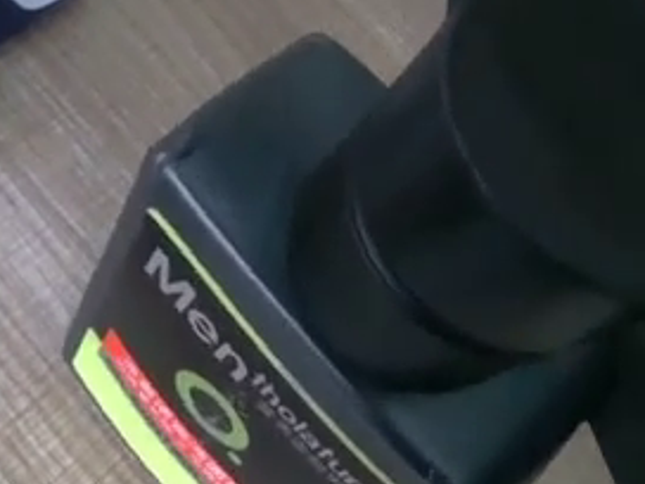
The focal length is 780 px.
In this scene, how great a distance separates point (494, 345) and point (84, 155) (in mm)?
140

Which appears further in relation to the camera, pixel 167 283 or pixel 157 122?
pixel 157 122

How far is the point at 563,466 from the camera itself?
8.95 inches

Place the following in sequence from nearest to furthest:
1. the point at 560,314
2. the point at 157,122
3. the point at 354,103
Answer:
1. the point at 560,314
2. the point at 354,103
3. the point at 157,122

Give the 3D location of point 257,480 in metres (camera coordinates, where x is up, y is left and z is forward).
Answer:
(-0.039, 0.010, 0.123)

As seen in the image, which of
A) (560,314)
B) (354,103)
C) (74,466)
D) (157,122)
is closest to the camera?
(560,314)

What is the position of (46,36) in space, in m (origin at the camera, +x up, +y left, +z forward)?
(0.055, 0.073, 0.198)

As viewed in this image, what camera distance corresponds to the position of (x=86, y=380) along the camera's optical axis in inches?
5.87

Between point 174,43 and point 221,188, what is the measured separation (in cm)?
13.9

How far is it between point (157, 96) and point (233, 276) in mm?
129

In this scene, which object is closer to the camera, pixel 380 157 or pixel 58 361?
pixel 380 157

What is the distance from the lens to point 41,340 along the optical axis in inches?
6.74

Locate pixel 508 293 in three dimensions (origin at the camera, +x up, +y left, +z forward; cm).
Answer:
(-0.5, -1.6, 7.3)

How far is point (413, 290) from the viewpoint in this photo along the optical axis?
0.254 feet

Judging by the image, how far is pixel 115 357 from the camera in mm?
130

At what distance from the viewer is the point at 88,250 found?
0.185 meters

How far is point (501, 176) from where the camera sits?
0.222 feet

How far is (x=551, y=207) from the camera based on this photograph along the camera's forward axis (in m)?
0.069

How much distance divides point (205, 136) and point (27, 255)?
103 millimetres

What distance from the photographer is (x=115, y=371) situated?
0.441 feet

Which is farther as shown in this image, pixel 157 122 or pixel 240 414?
pixel 157 122
